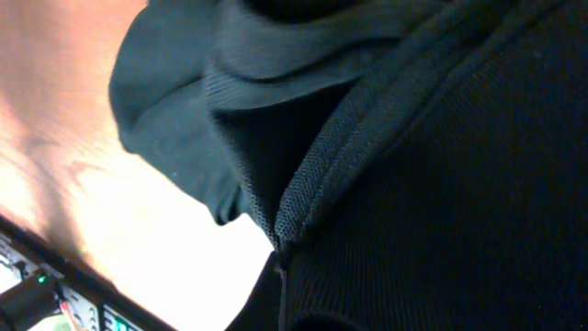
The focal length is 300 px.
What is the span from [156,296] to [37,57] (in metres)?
0.31

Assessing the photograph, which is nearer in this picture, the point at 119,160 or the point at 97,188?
the point at 119,160

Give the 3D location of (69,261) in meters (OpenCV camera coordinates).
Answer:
(-0.338, 0.148, 0.449)

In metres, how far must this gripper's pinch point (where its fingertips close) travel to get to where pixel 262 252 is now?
0.19

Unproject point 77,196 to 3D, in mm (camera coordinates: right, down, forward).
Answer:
(-273, 41, 378)

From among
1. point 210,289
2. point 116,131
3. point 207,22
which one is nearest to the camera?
point 207,22

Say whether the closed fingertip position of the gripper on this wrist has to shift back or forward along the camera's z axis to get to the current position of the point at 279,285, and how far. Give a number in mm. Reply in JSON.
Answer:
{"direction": "back", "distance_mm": 22}

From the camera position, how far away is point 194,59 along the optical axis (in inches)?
8.33

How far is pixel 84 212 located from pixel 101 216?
3.6 cm

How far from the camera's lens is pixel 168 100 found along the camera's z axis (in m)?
0.23

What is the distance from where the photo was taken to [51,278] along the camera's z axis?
42.2cm

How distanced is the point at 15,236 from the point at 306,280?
59.9cm

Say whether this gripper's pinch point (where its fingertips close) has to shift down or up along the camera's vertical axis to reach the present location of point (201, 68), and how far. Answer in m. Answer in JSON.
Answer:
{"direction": "up", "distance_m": 0.103}

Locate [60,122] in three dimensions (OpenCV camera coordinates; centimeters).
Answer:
(-26.5, -4.7, 33.9)

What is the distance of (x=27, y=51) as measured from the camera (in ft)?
1.05

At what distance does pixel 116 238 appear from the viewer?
375 millimetres

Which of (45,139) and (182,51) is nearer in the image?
(182,51)

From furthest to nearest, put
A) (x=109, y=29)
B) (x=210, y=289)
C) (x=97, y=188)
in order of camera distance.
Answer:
(x=97, y=188) → (x=210, y=289) → (x=109, y=29)

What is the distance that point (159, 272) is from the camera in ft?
1.18

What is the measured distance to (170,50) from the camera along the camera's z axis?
0.22 m

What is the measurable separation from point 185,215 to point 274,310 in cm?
26.4

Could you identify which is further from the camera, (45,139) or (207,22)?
(45,139)

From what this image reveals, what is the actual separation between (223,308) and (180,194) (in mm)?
139

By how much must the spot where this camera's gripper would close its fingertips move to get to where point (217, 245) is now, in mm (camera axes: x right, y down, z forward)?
(-75, 48, 206)

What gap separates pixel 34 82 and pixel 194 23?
0.846ft

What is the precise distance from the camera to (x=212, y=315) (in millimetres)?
344

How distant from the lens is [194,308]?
0.35 meters
